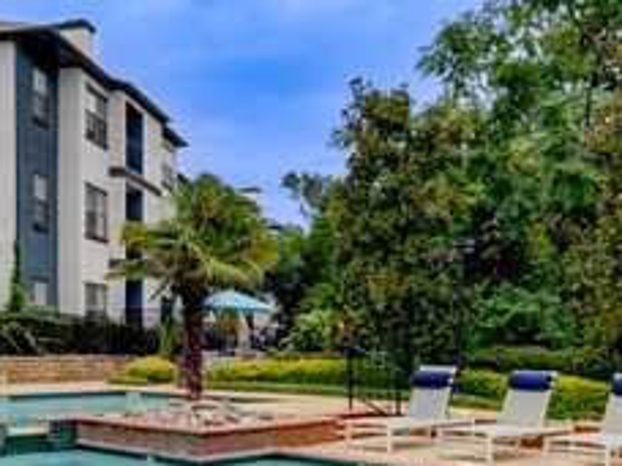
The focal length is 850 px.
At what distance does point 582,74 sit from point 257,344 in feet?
84.2

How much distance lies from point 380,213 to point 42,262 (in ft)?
47.7

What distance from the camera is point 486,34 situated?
23.5 meters

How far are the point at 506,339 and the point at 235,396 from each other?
6650 mm

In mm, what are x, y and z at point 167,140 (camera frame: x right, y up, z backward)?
(-6414, 3950, -37837)

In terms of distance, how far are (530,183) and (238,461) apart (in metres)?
11.8

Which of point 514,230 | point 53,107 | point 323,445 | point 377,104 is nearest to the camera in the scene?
point 323,445

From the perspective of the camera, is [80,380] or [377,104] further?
[80,380]

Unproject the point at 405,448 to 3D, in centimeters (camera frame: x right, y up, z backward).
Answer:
(127, -300, -1174)

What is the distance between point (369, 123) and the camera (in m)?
15.5

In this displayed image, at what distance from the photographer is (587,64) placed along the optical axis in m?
21.6

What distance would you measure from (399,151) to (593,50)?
8526 millimetres

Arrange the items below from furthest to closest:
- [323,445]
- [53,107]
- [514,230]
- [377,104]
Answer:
[53,107] > [514,230] > [377,104] > [323,445]

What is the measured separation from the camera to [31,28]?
24.8m

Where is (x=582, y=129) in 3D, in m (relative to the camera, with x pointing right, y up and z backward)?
(5.83, 2.14, -20.11)

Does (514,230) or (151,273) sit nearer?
(151,273)

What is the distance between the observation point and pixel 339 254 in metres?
15.7

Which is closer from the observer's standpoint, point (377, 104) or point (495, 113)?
point (377, 104)

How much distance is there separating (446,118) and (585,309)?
405 centimetres

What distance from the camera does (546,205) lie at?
20043 millimetres

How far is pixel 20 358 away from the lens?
2208cm

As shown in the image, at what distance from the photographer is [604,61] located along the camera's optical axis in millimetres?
21219

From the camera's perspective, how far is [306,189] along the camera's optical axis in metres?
51.7
